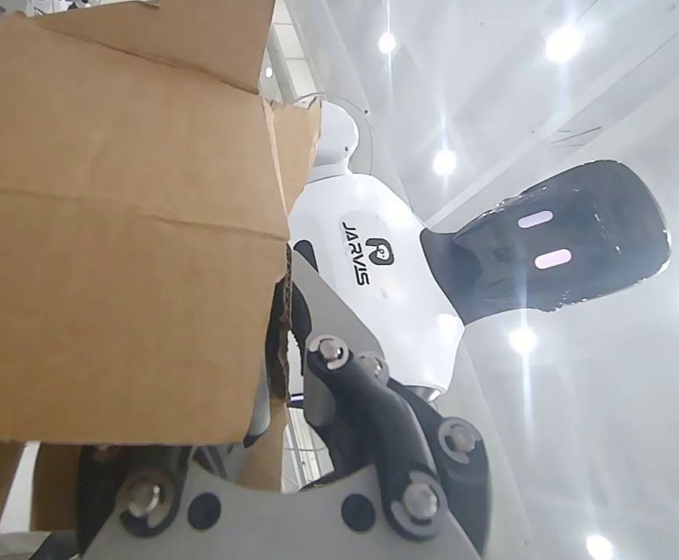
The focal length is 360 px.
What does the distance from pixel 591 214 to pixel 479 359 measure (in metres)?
4.86

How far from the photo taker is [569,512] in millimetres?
4245

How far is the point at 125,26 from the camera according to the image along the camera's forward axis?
0.09 meters

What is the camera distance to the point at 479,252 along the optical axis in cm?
49.8

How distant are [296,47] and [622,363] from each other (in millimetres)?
6035

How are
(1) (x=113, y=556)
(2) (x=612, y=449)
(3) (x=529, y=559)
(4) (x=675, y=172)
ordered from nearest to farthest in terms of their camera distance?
(1) (x=113, y=556) → (4) (x=675, y=172) → (2) (x=612, y=449) → (3) (x=529, y=559)

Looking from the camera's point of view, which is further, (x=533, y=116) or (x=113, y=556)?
(x=533, y=116)

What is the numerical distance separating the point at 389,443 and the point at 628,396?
5.00m

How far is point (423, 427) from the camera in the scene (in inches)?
3.26

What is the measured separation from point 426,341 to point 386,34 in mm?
5572

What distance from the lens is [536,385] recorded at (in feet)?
14.95

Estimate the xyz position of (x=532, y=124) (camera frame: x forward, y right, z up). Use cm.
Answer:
(413.5, 212.9, 171.7)

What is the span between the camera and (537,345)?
4516mm

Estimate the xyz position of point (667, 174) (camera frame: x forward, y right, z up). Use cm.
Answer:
(371.9, 319.1, 102.0)

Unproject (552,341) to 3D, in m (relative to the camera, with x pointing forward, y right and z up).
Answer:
(4.408, 2.379, -0.682)

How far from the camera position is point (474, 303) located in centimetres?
51.0

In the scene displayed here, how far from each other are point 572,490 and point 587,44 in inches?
186.10

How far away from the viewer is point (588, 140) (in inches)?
159.58

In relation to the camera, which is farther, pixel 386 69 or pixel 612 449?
pixel 386 69

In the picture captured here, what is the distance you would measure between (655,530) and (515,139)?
411.2cm

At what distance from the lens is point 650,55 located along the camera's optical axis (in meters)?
3.48

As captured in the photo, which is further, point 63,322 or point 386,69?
point 386,69

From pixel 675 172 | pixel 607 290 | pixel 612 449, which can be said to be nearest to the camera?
pixel 607 290
